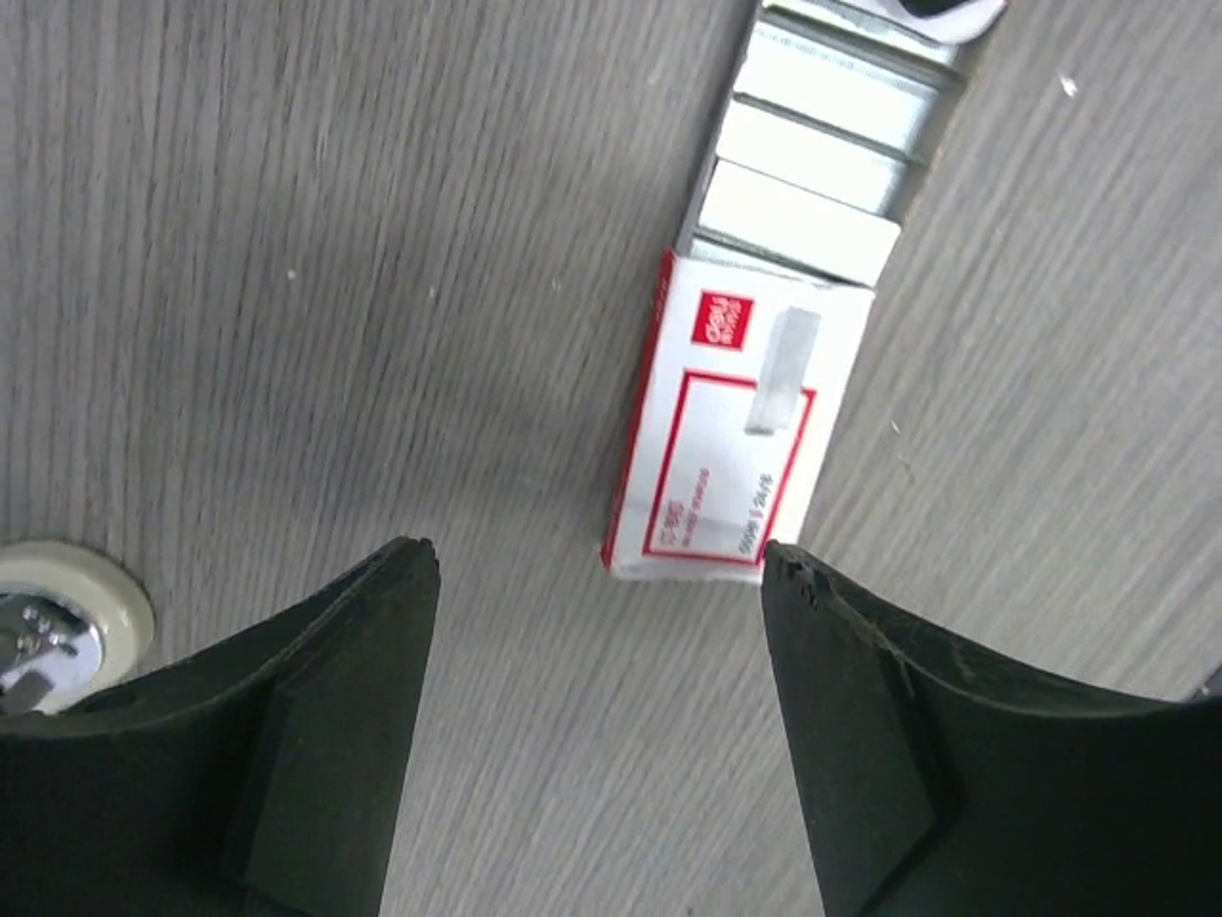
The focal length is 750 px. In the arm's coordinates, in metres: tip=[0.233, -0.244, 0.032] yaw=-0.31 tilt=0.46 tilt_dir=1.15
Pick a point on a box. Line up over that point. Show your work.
Box: at (749, 348)
Going straight down, the gripper lands at: (592, 511)
Error right in the picture ≈ 0.029 m
Error up in the picture ≈ 0.040 m
Picture right, in the arm's axes = (cos(yaw), sin(yaw)) = (cos(-0.31), sin(-0.31)) = (0.952, -0.305)
Picture up, in the arm's axes = (-sin(yaw), cos(yaw)) = (0.305, 0.952)
Move = error right · picture right + error up · picture up = 0.029 · (0.952, -0.305) + 0.040 · (0.305, 0.952) = (0.040, 0.029) m
Target = tip + move = (0.233, -0.244) + (0.040, 0.029) = (0.273, -0.215) m
Distance to move = √(0.040² + 0.029²) = 0.049 m
Lined up to begin with (within 0.02 m)? 0.049 ≥ 0.02, so no
